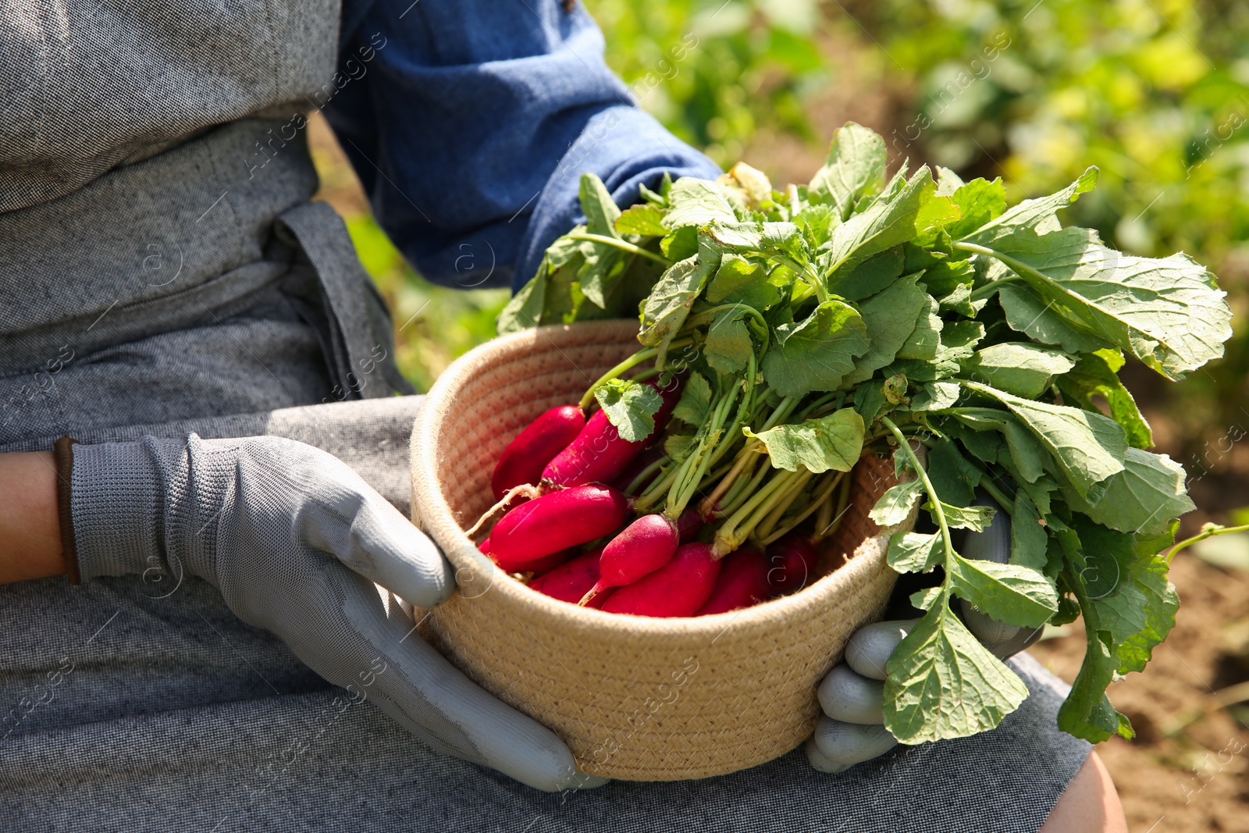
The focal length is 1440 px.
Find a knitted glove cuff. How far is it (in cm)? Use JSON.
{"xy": [147, 508], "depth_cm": 53.8}
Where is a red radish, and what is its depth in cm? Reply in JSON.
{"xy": [555, 525], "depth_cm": 54.7}
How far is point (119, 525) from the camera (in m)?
0.537
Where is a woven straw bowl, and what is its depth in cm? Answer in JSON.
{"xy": [611, 655], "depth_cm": 49.1}
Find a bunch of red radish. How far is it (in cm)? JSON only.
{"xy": [605, 535], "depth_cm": 56.8}
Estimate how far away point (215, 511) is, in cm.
54.2
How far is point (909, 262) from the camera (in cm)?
54.3
